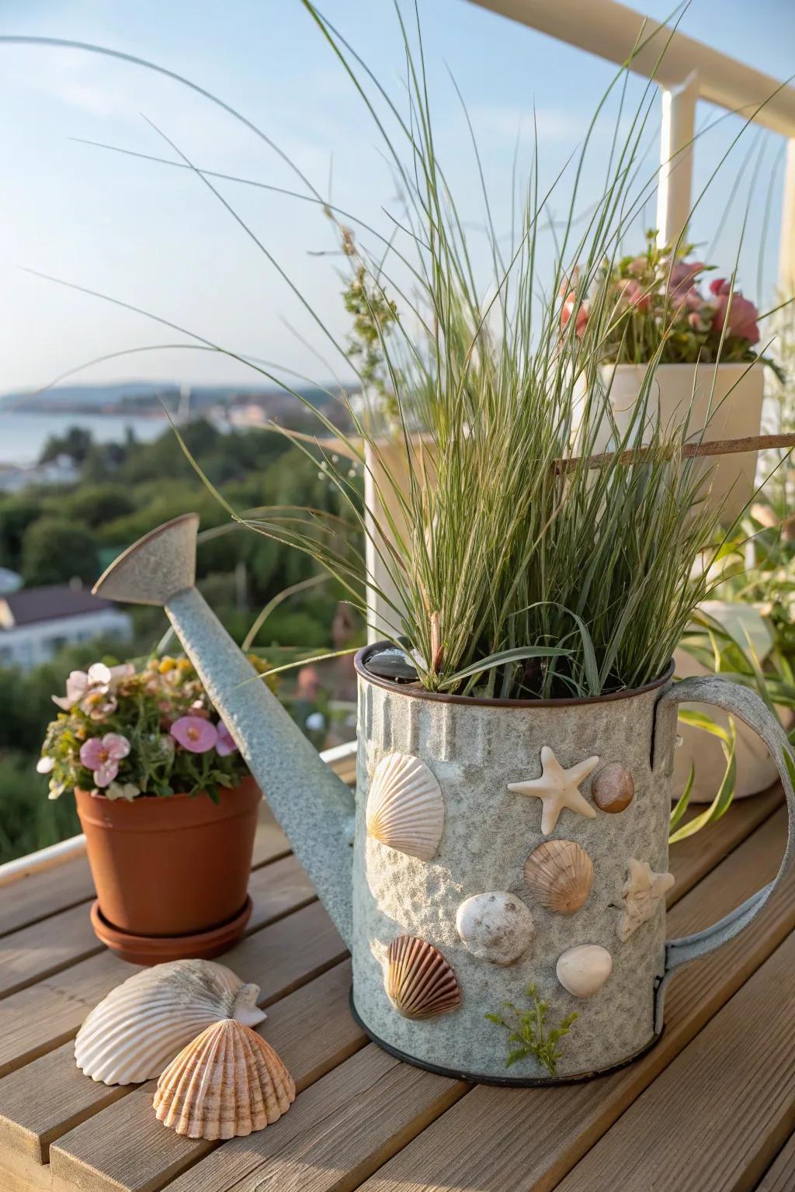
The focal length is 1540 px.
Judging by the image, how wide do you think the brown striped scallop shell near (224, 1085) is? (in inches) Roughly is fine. Looks like 3 inches.
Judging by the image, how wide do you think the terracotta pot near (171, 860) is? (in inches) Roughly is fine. Looks like 4 inches.
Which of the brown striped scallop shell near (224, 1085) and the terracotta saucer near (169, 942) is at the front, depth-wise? The brown striped scallop shell is closer.
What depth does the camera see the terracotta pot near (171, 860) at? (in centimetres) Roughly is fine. The camera is 96 centimetres from the terracotta pot near (171, 860).
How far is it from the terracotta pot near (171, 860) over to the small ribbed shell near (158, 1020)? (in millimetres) Around 118 millimetres, point to point.
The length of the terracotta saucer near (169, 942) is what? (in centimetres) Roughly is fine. Around 9 centimetres long.
